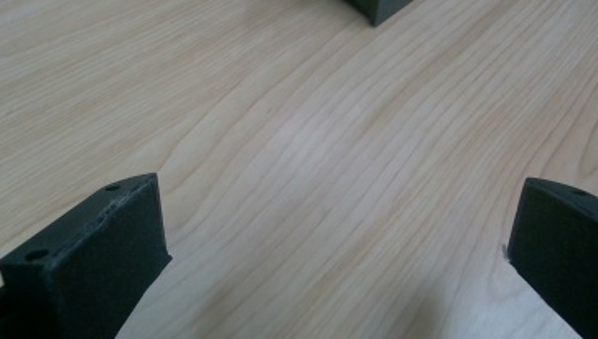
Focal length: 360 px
- From the camera, how far is the spot at (386, 51) in centimeters? Round it.
- Around 18 centimeters.
- From the camera, how far is the spot at (51, 214) in centimeters? Round it.
- Around 13 centimeters.
- From the camera, how far is the spot at (280, 25) in centimeters? Round it.
- Around 19 centimeters.
- From the camera, how far is the spot at (38, 162) in centimeters? Round it.
- Around 14 centimeters.
- From the camera, how far is the spot at (471, 25) in centimeters? Round it.
- Around 19 centimeters.
- From the camera, how far is the spot at (338, 65) in centimeters? Round it.
- Around 17 centimeters.
